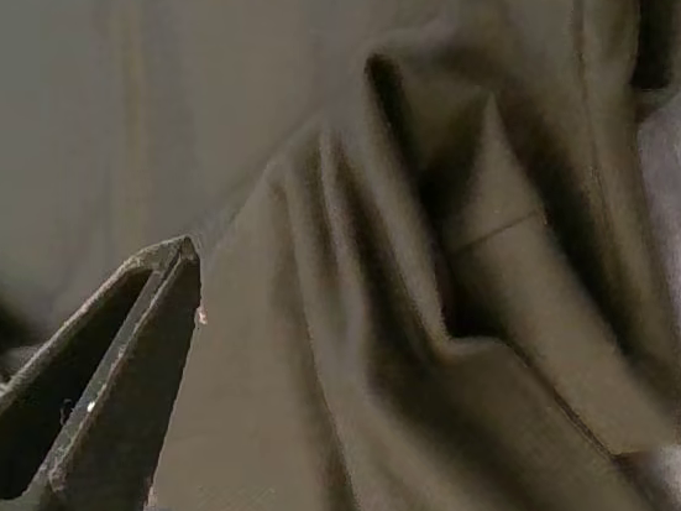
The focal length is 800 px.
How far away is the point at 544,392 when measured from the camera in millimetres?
167

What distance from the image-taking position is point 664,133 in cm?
16.3

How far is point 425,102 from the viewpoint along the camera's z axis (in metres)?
0.157

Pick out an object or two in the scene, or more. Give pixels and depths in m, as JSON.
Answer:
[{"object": "folded sleeve", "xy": [534, 323], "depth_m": 0.160}]

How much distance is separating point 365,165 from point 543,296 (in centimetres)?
4.4

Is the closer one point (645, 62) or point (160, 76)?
point (645, 62)

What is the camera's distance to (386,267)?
16.6cm

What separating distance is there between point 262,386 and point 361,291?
0.068 meters

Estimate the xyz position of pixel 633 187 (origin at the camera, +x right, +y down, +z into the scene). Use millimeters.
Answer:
(57, -13, 149)

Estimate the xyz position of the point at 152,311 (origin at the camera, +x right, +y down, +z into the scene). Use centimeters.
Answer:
(-2.3, 0.7, 10.3)

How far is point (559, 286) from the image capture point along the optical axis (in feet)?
0.506

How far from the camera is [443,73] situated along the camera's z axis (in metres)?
0.157

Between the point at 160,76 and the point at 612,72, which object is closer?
the point at 612,72

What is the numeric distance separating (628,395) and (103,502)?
4.35 inches

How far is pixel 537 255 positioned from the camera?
15.4 centimetres

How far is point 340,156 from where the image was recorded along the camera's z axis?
16.6 centimetres

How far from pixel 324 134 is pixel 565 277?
58 mm
